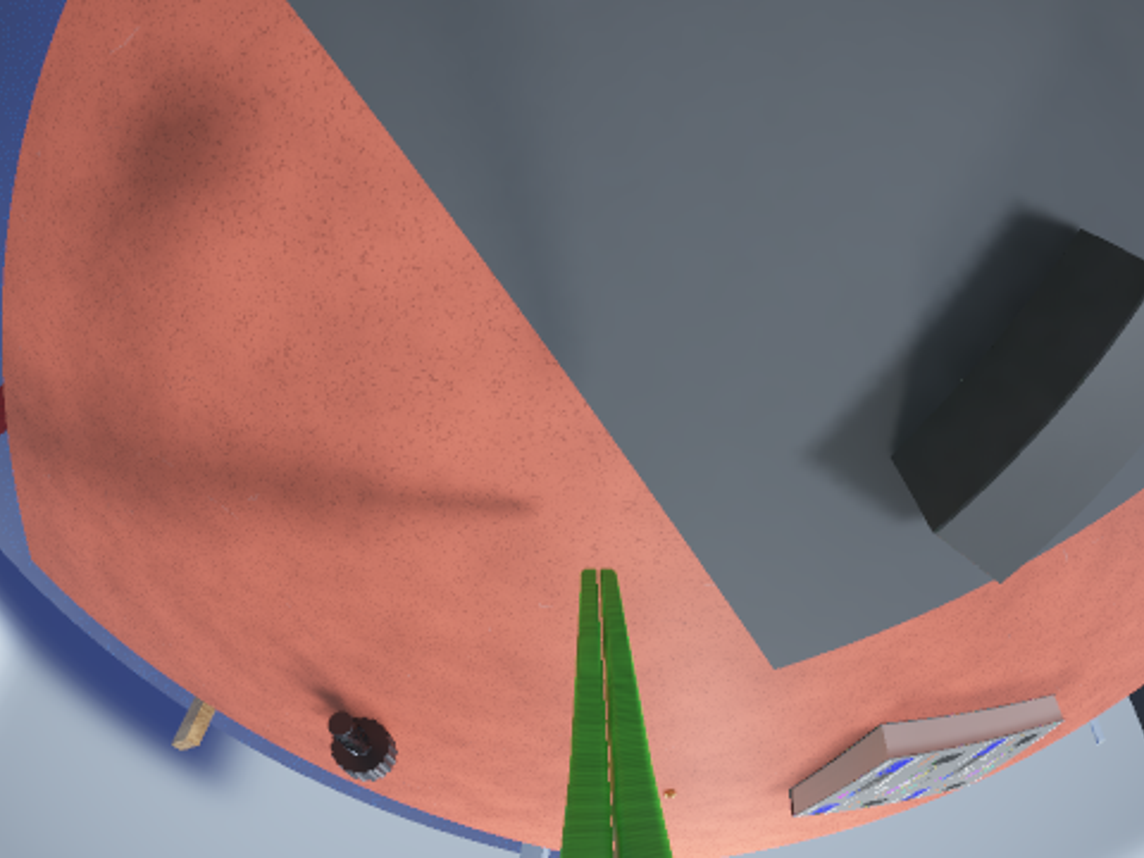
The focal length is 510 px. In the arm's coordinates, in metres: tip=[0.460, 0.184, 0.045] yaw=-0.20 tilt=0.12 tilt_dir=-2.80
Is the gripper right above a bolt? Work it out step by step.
Bolt: pixel (363, 749)
Going straight down, the gripper lands at: (602, 508)
Error right in the picture ≈ -0.152 m
Error up in the picture ≈ -0.233 m
Picture right, in the arm's axes = (cos(yaw), sin(yaw)) = (cos(-0.20), sin(-0.20)) = (0.980, -0.199)
Picture up, in the arm's axes = (-sin(yaw), cos(yaw)) = (0.199, 0.980)
Move = error right × picture right + error up × picture up = -0.152 × (0.980, -0.199) + (-0.233) × (0.199, 0.980) = (-0.195, -0.198) m
New position = tip + move = (0.460, 0.184) + (-0.195, -0.198) = (0.265, -0.014) m
Distance to move = √((-0.195)² + (-0.198)²) = 0.278 m
Lined up (within 0.02 m)? 0.278 ≥ 0.02, so no
